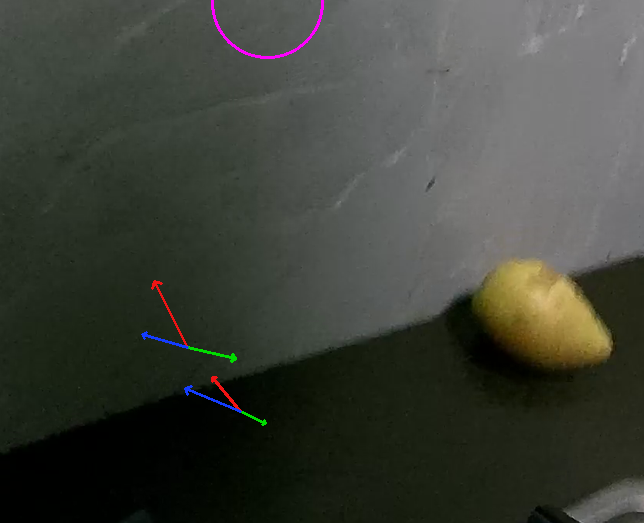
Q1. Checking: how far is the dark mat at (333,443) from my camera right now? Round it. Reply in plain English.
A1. From where the picture was taken, the dark mat at (333,443) is about 11 in away.

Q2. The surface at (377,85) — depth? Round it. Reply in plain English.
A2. Along the camera's viewing axis, the surface at (377,85) is 10 in out.

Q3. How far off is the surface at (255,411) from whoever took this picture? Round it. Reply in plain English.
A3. From where the picture was taken, the surface at (255,411) is about 11 in away.

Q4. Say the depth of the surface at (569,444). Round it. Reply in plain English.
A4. Seen from the camera, the surface at (569,444) lies at a depth of 10 in.

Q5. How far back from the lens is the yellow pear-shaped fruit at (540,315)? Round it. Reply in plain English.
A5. The yellow pear-shaped fruit at (540,315) is at a depth of 11 in.

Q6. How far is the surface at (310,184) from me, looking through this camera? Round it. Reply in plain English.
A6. The estimated depth of the surface at (310,184) from the camera is 11 in.

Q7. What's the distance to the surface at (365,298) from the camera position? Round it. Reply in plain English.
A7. The camera depth at the surface at (365,298) is 13 in.

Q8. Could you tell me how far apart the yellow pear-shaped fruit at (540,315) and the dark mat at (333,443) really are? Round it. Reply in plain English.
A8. distance from the yellow pear-shaped fruit at (540,315) to the dark mat at (333,443) is roughly 5 in

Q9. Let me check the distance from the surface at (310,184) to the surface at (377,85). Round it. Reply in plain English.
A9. A string stretched from the surface at (310,184) to the surface at (377,85) would measure 2 in.

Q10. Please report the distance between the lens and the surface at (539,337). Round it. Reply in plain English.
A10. The camera is separated from the surface at (539,337) by 11 in.

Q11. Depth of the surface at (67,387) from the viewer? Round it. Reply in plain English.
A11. Measured from the camera, the surface at (67,387) is 11 in away.

